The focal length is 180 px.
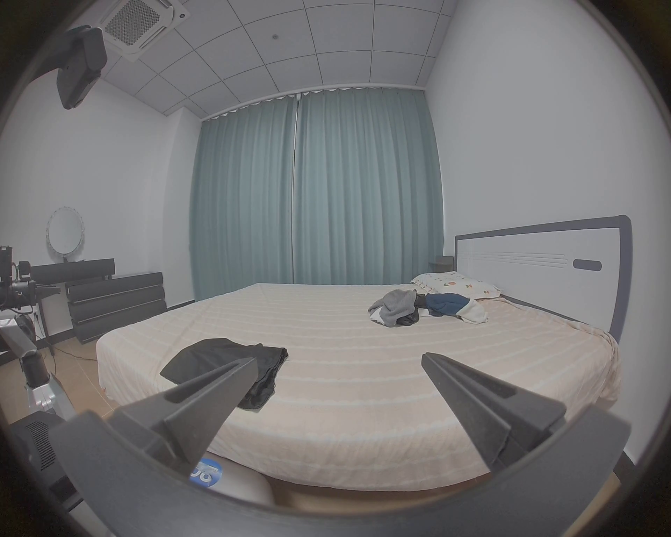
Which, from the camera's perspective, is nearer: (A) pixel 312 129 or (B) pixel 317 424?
(B) pixel 317 424

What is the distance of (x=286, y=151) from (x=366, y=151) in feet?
3.10

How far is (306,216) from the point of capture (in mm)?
1945

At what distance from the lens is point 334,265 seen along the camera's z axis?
1.96 meters

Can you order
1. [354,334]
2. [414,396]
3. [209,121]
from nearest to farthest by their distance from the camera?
1. [414,396]
2. [354,334]
3. [209,121]

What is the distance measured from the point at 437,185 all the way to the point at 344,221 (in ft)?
3.78

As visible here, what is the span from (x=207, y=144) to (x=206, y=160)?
305 mm

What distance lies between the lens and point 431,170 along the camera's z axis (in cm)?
175.4

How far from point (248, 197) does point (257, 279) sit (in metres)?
1.00

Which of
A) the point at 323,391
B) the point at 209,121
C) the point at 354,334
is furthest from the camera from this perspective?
the point at 209,121

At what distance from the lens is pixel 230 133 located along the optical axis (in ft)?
6.44

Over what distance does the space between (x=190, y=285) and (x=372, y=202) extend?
268.2 cm

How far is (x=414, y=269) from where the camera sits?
6.232 ft

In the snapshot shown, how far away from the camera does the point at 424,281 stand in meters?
1.37

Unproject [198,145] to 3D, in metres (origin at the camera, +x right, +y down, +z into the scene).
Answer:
(-2.112, -1.910, 2.033)

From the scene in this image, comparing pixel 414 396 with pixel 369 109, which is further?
pixel 369 109

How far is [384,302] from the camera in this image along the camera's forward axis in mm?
789

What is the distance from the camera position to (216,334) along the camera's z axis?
1.934ft

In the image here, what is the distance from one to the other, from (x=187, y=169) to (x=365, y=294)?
2935 millimetres

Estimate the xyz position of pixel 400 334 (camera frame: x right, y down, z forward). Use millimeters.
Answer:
(238, 238, 615)

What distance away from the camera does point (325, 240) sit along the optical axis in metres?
1.95

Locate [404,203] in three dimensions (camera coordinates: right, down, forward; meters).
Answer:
(0.753, -0.705, 1.823)
